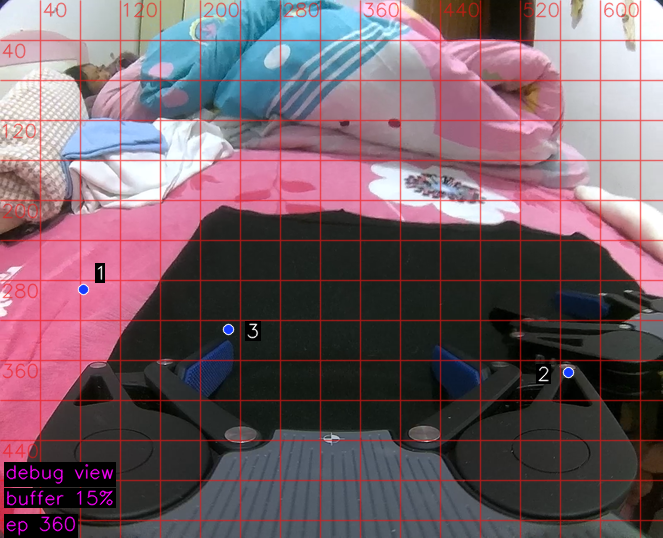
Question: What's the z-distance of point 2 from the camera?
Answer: 7.6 centimeters.

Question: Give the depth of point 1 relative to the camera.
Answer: 17.8 centimeters.

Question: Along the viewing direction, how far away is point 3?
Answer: 15.9 centimeters.

